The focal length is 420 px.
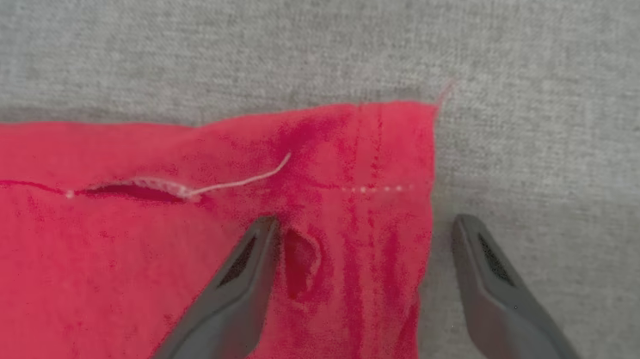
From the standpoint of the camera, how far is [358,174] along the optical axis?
10.3 centimetres

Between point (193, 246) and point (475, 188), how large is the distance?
7.5cm

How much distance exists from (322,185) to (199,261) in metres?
0.037

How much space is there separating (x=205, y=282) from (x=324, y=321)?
31mm

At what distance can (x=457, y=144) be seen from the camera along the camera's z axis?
4.46 inches

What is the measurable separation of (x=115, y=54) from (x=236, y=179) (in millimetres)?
54

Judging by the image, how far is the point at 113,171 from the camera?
0.366ft

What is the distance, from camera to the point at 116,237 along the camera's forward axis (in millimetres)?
112

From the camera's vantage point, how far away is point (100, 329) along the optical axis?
0.364 feet

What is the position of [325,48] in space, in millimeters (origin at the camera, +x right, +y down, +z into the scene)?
(2, -37, 119)

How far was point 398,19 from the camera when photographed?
0.118 m

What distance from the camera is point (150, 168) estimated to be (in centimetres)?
11.1

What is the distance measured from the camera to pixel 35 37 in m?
0.127

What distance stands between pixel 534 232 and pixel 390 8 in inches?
2.93

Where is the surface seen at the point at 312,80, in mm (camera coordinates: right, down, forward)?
(-2, -28, 118)

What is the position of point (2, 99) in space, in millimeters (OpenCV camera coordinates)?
(-93, -24, 127)

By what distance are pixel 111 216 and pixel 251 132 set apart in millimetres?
42

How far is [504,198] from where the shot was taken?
11.1 centimetres
